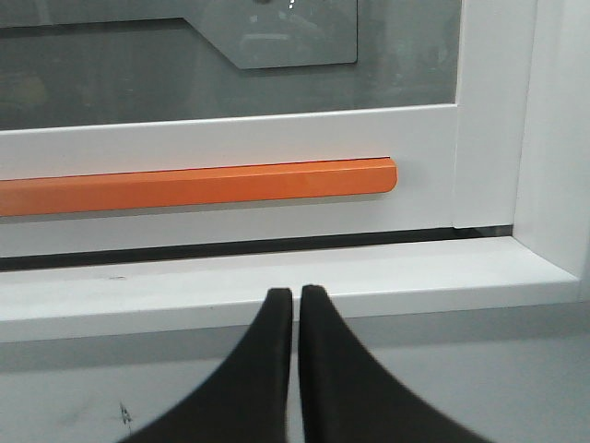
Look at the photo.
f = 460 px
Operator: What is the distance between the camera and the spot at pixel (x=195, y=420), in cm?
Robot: about 6.2 cm
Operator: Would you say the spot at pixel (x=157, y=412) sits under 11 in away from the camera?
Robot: nope
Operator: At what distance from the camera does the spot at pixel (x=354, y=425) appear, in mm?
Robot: about 62 mm
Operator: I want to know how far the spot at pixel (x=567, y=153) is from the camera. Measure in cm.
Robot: about 33.0 cm
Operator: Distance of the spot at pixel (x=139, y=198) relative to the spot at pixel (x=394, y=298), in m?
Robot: about 0.206 m
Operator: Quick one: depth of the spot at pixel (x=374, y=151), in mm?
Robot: about 367 mm
